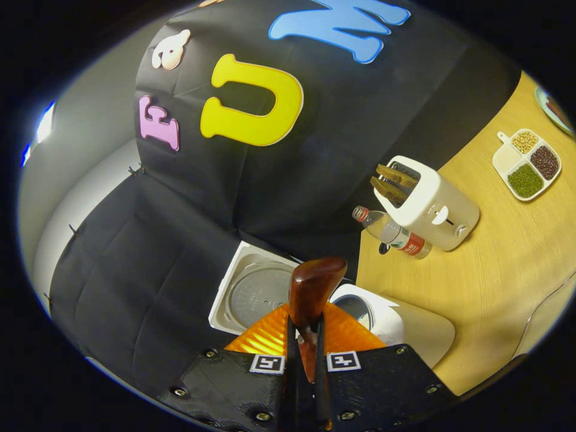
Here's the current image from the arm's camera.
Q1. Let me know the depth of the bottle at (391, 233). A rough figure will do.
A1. about 13 inches

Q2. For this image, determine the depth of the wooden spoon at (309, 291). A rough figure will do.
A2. about 3 inches

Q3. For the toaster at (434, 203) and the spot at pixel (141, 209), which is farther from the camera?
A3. the spot at pixel (141, 209)

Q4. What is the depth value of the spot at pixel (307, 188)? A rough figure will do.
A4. about 25 inches

